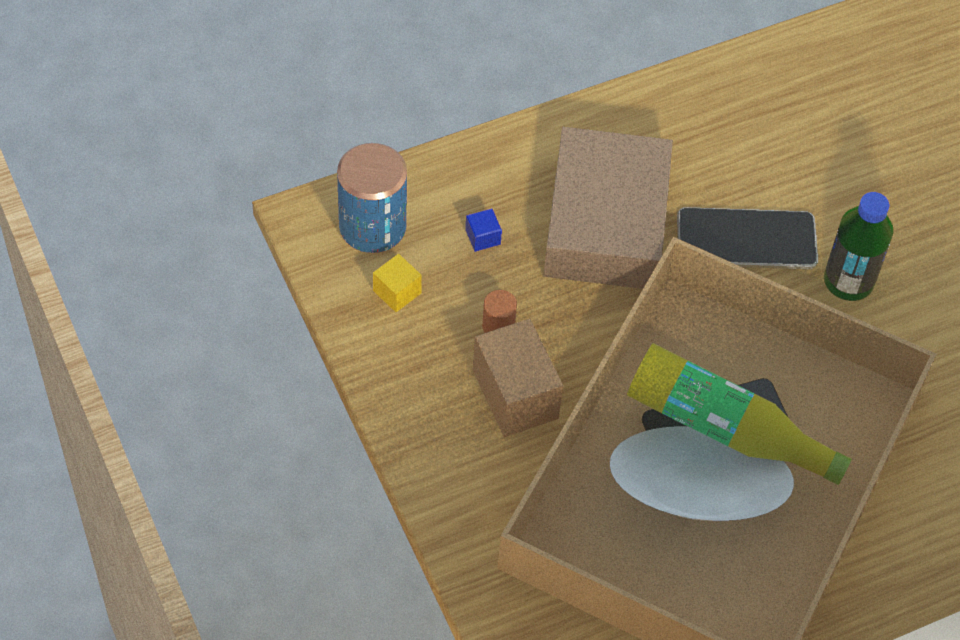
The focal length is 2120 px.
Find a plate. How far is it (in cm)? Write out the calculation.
Position in the image: (698, 476)
Edges: (617, 448), (778, 506)
Size in pixels = √((778 − 617)² + (506 − 448)²) = 171 px
True size ≈ 17.8 cm
Depth = focal length × true size / size in pixels = 2120 × 17.8 / 171 = 220.7 cm
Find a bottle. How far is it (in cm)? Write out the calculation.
Position in the image: (729, 414)
Edges: (638, 368), (845, 472)
Size in pixels = √((845 − 638)² + (472 − 368)²) = 232 px
True size ≈ 23.2 cm
Depth = focal length × true size / size in pixels = 2120 × 23.2 / 232 = 212.0 cm
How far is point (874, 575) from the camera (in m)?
2.14
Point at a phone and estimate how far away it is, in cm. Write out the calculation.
Position in the image: (752, 236)
Edges: (678, 235), (816, 240)
Size in pixels = √((816 − 678)² + (240 − 235)²) = 138 px
True size ≈ 15.2 cm
Depth = focal length × true size / size in pixels = 2120 × 15.2 / 138 = 233.5 cm
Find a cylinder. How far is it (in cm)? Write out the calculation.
Position in the image: (499, 310)
Edges: (499, 290), (499, 327)
Size in pixels = 327 − 290 = 37 px
True size ≈ 4.0 cm
Depth = focal length × true size / size in pixels = 2120 × 4.0 / 37 = 229.2 cm
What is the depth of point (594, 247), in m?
2.26
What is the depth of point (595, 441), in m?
2.20
